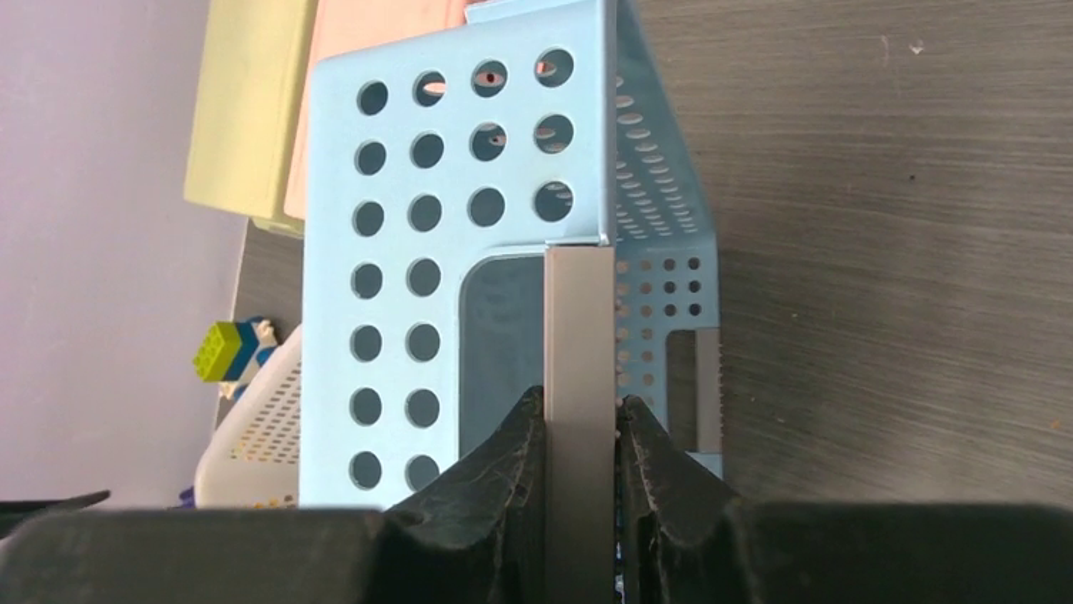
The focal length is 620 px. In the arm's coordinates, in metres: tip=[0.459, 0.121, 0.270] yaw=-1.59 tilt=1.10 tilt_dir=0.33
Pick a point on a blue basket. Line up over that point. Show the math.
Blue basket: pixel (497, 143)
Going straight down, the gripper lands at: (829, 407)
Gap right in the image ≈ -0.011 m
Gap up in the image ≈ 0.062 m
Image right, in the arm's axes = (cos(yaw), sin(yaw)) = (cos(-1.59), sin(-1.59)) = (-0.019, -1.000)
Image up, in the arm's axes = (-sin(yaw), cos(yaw)) = (1.000, -0.019)
Move = gap right · image right + gap up · image up = -0.011 · (-0.019, -1.000) + 0.062 · (1.000, -0.019) = (0.062, 0.010) m
Goal = tip + move = (0.459, 0.121) + (0.062, 0.010) = (0.521, 0.131) m
Length of the move = √(0.062² + 0.010²) = 0.063 m
Lined up before moving (within 0.02 m)? 0.063 ≥ 0.02, so no
